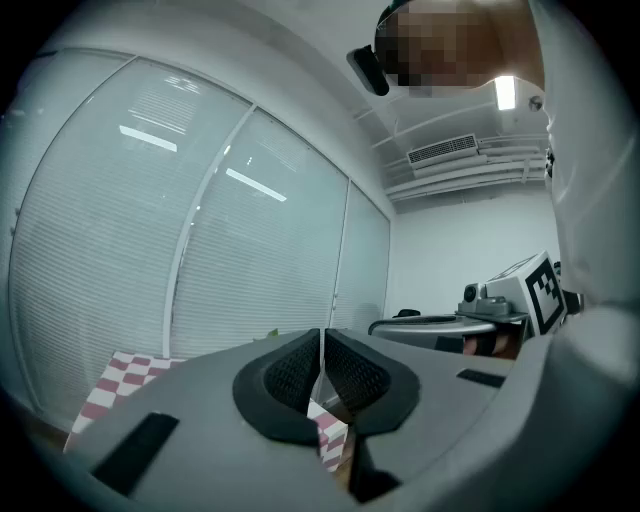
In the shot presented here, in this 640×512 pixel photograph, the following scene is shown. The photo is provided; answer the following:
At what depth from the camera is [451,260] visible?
1593 mm

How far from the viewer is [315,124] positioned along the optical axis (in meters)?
1.177

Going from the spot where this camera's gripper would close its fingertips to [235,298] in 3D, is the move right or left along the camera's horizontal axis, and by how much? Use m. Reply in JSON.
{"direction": "left", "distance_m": 0.457}

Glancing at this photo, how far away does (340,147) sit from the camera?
1.401 meters

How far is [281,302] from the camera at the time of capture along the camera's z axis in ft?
2.935

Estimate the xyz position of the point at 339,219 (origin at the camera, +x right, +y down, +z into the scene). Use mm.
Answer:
(165, -322, 1309)

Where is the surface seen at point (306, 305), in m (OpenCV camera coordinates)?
(-0.101, 0.349, 1.019)

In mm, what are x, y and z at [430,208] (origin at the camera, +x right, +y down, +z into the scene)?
(1660, -717, 1939)

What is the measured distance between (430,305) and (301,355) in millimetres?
2150

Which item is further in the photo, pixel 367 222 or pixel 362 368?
pixel 367 222

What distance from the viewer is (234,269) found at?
0.727 m

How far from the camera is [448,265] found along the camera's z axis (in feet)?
5.265

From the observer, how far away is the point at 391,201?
2.167 metres

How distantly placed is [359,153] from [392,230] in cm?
116.6

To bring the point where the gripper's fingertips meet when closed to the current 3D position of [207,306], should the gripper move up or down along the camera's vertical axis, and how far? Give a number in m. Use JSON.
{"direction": "down", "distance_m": 0.197}

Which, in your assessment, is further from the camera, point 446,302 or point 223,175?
point 446,302

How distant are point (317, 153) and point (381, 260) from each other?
54.94 inches

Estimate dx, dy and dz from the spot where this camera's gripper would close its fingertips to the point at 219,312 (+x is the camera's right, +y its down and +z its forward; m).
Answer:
(-0.521, 0.235, 0.544)

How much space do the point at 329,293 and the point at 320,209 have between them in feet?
2.206

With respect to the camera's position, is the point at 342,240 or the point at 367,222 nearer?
the point at 342,240

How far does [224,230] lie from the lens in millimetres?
700

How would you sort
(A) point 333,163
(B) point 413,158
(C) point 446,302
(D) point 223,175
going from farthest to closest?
(B) point 413,158, (C) point 446,302, (A) point 333,163, (D) point 223,175

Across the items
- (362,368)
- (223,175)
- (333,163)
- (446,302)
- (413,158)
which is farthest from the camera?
(413,158)

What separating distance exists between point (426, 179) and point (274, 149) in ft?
6.441

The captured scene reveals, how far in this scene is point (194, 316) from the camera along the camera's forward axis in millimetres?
569

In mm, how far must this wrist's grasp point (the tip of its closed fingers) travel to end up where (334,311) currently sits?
1156

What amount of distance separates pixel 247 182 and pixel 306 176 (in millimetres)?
476
